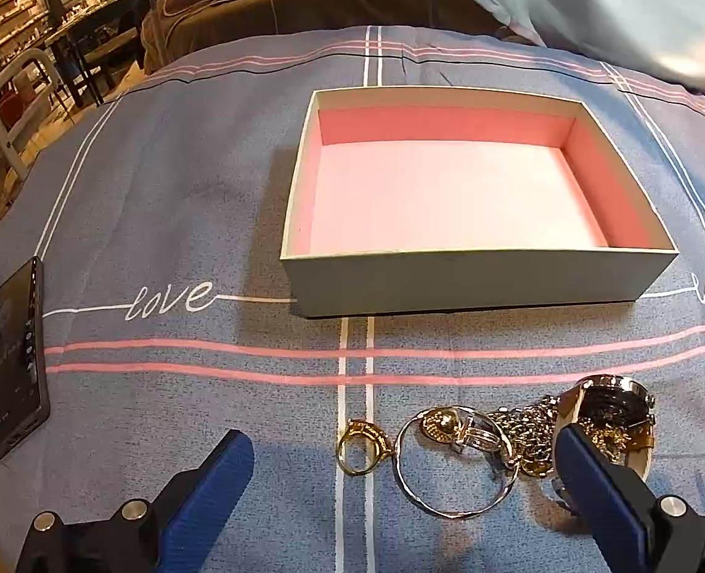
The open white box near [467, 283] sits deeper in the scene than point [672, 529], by 13 centimetres.
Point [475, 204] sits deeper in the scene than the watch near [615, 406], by 9 centimetres.
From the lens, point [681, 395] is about 15 centimetres away.
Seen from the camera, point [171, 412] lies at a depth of 17 centimetres.
